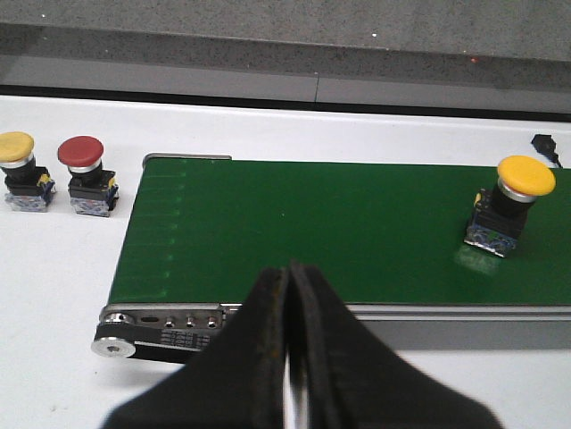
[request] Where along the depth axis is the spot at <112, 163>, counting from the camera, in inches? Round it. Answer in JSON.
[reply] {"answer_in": 19}
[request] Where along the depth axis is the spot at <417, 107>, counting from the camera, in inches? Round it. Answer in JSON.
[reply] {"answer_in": 23}
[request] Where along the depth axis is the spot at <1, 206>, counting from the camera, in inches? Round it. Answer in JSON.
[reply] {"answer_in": 17}
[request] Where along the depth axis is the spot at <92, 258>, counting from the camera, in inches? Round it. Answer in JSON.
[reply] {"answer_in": 16}
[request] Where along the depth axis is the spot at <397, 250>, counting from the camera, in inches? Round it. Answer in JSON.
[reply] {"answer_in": 14}
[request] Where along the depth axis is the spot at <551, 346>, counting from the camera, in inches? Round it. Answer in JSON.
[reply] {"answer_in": 15}
